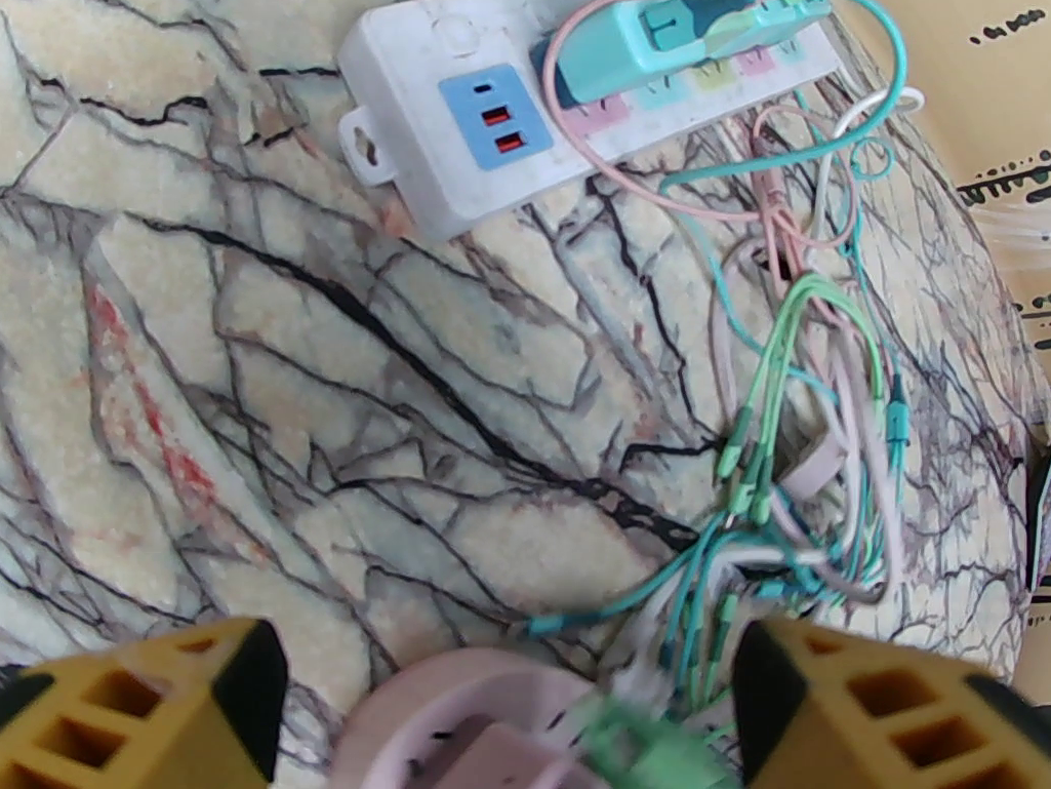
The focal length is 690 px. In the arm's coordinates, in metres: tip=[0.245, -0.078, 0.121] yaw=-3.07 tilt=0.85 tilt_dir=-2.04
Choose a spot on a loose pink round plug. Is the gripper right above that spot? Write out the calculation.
Loose pink round plug: at (470, 770)
Spot straight below the gripper: (284, 553)
Gap right in the image ≈ 0.041 m
Gap up in the image ≈ -0.063 m
Image right, in the arm's axes = (cos(yaw), sin(yaw)) = (cos(-3.07), sin(-3.07)) = (-0.997, -0.072)
Image up, in the arm's axes = (-sin(yaw), cos(yaw)) = (0.072, -0.997)
Move = gap right * image right + gap up * image up = 0.041 * (-0.997, -0.072) + (-0.063) * (0.072, -0.997) = (-0.045, 0.060) m
New position = tip + move = (0.245, -0.078) + (-0.045, 0.060) = (0.200, -0.018) m
Distance to move = sqrt((-0.045)^2 + 0.060^2) = 0.075 m
Lined up (within 0.02 m)? 0.075 >= 0.02, so no
